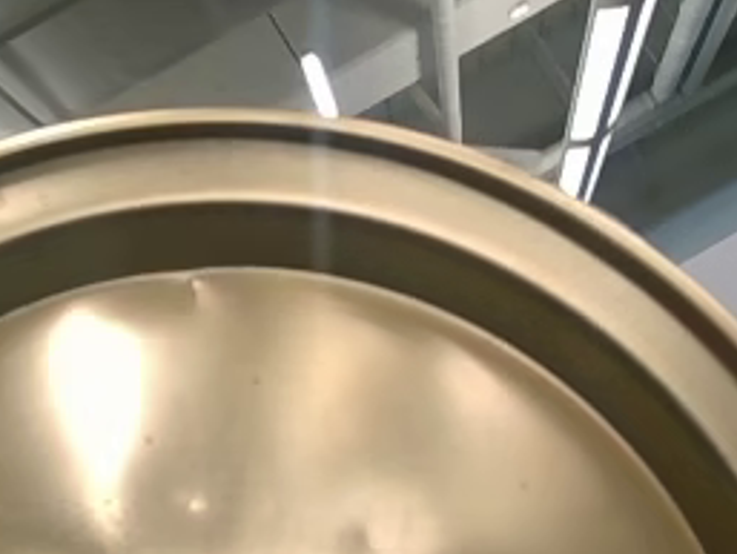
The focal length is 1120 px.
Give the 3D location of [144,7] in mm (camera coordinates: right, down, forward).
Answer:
(-383, -458, 1924)

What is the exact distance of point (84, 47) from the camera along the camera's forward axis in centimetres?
193.3

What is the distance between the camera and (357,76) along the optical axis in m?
2.781

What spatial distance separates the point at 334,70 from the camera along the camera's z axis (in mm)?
2708

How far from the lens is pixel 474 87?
3.380 meters

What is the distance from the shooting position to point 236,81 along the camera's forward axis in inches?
93.06

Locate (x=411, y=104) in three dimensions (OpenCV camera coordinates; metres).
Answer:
(0.116, -0.469, 3.105)

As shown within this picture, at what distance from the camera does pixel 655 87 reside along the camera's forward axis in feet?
11.543

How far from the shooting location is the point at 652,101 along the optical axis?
11.922 feet

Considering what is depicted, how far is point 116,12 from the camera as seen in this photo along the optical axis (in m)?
1.893

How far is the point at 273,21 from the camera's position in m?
2.220
